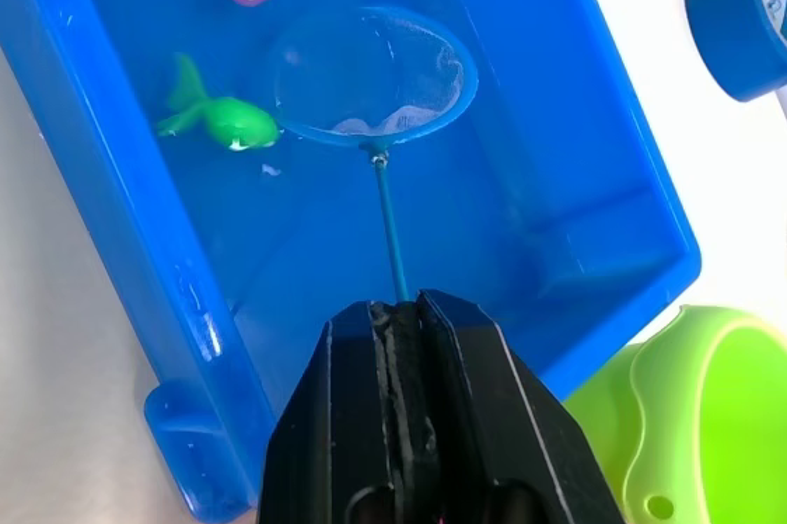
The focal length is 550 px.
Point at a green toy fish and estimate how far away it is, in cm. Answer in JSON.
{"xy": [235, 122], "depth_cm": 16.1}
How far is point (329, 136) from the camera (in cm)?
15.7
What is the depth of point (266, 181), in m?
0.18
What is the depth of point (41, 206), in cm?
14.7
